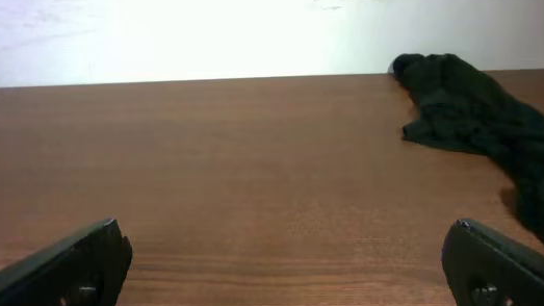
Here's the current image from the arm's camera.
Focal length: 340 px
The distance from the camera to point column 7, row 263 is 30.6 cm.
The distance from point column 7, row 263 to point column 171, row 174 is 16.7 cm.
With point column 183, row 305 set to zero depth, point column 463, row 192 sits at 8.1 cm.
Measured from the camera, the farther of point column 206, row 49 and point column 346, row 214 is point column 206, row 49.
The nearer to the camera, of point column 171, row 174 and point column 6, row 117, is point column 171, row 174.
The Euclidean distance from point column 6, row 117 to point column 183, row 305 measures 48.2 cm.
